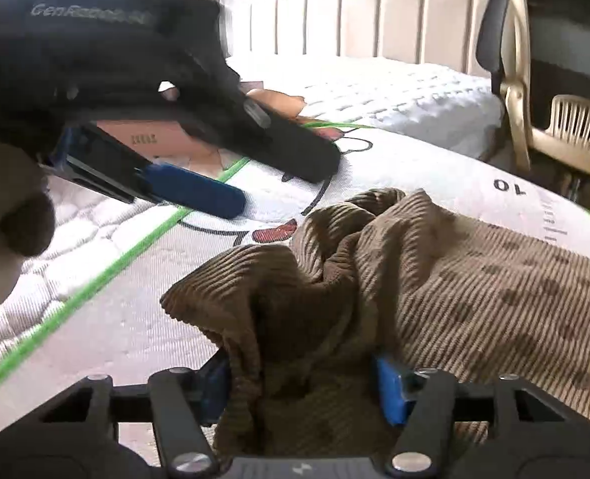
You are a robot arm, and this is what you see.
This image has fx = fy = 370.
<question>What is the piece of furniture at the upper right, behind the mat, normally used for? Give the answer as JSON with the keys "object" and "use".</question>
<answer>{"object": "chair", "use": "sitting"}</answer>
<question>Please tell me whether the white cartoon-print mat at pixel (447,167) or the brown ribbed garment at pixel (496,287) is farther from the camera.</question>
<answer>The farther one is the white cartoon-print mat.</answer>
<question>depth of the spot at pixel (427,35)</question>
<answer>Estimated at 115.1cm.</answer>
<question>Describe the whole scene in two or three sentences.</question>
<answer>A bunched-up piece of brown ribbed fabric with darker spots lies on a pale printed mat with green edging. Black gripper parts with blue pads are in the foreground, at the bottom and upper left. Behind the mat are a white quilted surface and part of a chair.</answer>
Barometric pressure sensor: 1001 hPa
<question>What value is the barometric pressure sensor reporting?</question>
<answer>The barometric pressure sensor reads 1001 hPa.</answer>
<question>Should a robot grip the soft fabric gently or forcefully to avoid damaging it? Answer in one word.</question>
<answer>Gently</answer>
